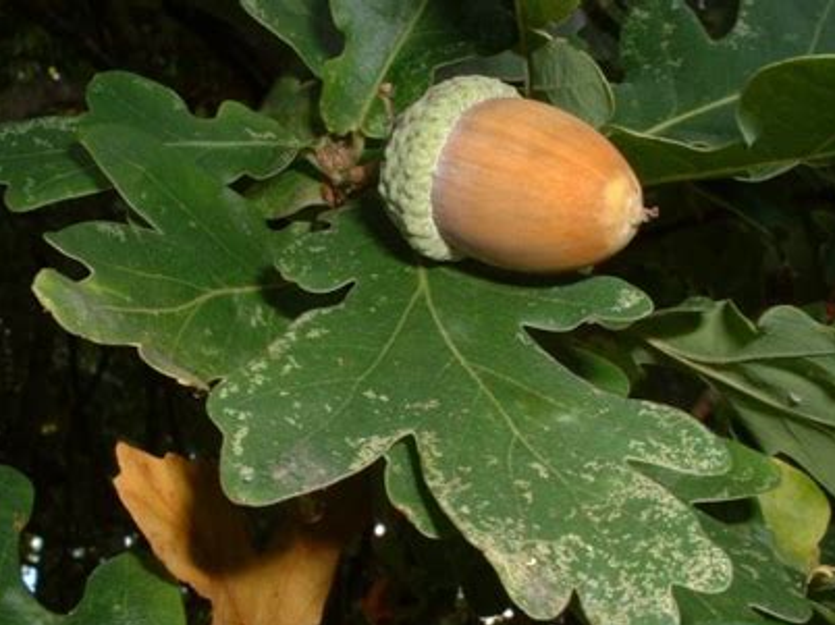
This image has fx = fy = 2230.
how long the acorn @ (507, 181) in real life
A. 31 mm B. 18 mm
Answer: A
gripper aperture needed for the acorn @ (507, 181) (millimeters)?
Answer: 19 mm.
